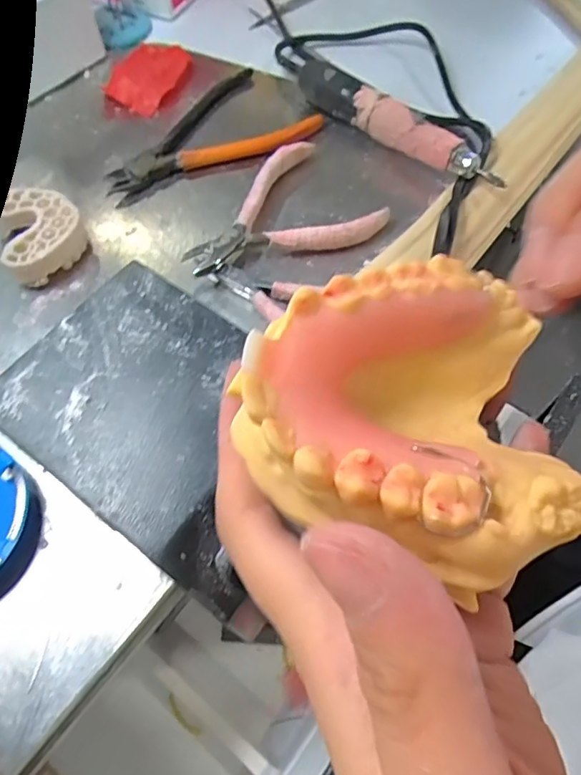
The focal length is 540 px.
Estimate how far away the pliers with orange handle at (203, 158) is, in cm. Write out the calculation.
Edge pixels: (126, 195), (322, 115)
Real size ≈ 14.7 cm
Size in pixels = √((322 − 126)² + (195 − 115)²) = 212 px
Distance = focal length × real size / size in pixels = 540 × 14.7 / 212 = 37.4 cm
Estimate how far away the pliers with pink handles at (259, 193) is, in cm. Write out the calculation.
Edge pixels: (312, 144), (195, 276)
Real size ≈ 11.0 cm
Size in pixels = √((312 − 195)² + (276 − 144)²) = 176 px
Distance = focal length × real size / size in pixels = 540 × 11.0 / 176 = 33.8 cm
